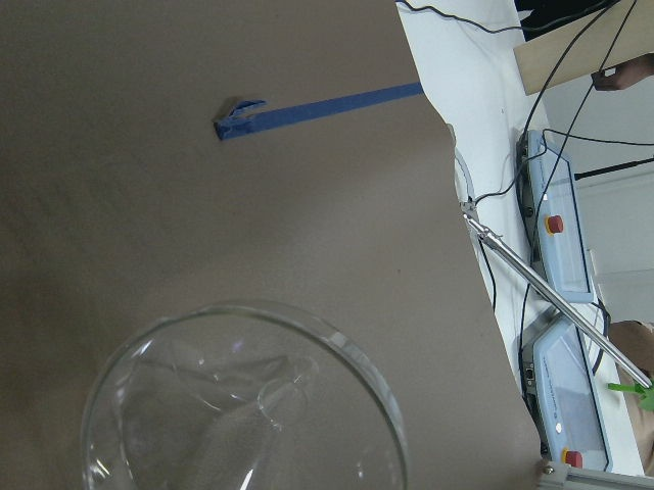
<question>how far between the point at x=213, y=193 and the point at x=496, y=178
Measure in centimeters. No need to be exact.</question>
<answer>I get 58 centimeters.</answer>
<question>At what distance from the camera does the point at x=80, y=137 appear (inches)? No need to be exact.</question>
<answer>About 7 inches from the camera.</answer>
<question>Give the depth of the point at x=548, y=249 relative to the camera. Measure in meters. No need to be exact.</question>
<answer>About 0.75 meters from the camera.</answer>
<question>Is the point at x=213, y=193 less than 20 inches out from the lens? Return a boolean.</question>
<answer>True</answer>
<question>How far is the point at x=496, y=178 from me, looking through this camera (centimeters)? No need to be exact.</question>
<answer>That's 72 centimeters.</answer>
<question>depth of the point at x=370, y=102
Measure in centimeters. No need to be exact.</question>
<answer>It's roughly 34 centimeters from the lens.</answer>
